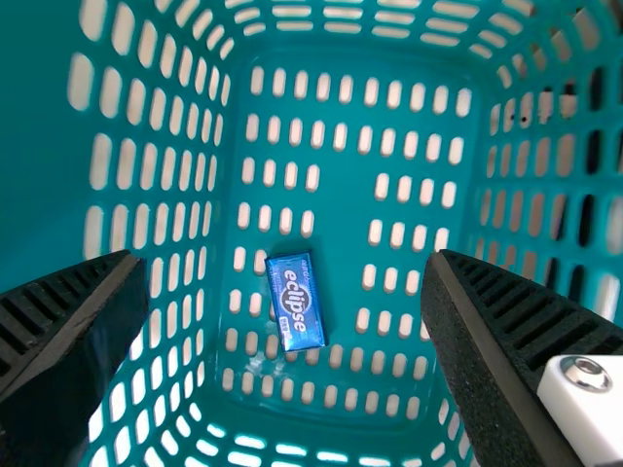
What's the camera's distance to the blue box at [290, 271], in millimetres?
It's 297 millimetres away.

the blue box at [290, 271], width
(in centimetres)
Just about 3.5 centimetres.

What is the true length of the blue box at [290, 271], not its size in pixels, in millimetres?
Estimated 75 millimetres.

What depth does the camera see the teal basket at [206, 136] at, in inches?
Roughly 10.5 inches.

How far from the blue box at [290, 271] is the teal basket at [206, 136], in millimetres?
About 118 millimetres, straight-line.

